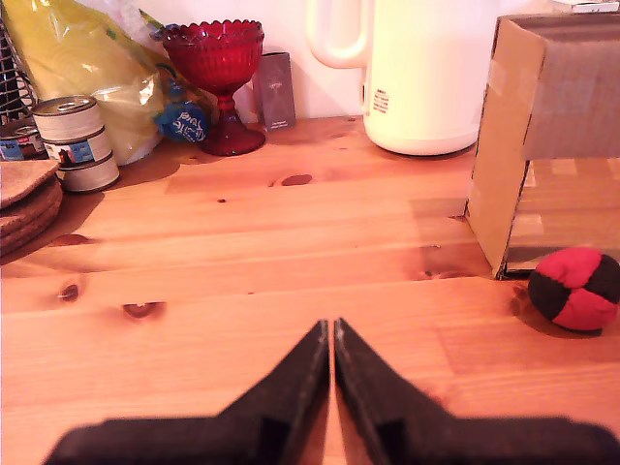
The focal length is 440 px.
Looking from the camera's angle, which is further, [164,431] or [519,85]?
[519,85]

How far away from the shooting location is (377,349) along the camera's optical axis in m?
0.29

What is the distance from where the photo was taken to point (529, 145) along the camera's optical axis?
0.912 feet

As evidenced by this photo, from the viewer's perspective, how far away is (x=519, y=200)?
1.006 ft

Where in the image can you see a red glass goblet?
[216,83]

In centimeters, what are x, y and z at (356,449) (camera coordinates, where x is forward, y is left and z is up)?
(8.8, -0.9, -4.3)

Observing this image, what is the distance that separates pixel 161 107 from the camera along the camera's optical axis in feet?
1.86

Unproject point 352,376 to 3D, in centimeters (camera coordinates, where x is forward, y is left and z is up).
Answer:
(9.2, -0.8, -3.0)

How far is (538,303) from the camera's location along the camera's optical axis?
301mm

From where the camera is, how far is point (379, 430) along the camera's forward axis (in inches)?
2.72

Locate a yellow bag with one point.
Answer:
[81,69]

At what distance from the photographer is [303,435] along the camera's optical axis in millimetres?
78

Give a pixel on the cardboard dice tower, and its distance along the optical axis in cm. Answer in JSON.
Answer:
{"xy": [546, 135], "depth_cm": 27.2}

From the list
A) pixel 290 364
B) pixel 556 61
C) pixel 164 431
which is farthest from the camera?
pixel 556 61

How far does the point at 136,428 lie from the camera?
5.5 centimetres

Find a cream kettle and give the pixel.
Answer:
(418, 72)

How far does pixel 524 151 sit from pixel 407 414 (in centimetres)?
25.2

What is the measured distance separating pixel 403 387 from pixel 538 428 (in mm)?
35

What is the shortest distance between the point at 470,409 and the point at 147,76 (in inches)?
20.55

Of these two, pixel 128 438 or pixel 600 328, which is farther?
pixel 600 328

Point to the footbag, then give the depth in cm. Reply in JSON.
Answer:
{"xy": [576, 288], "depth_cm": 28.0}

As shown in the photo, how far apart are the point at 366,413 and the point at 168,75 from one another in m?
0.60
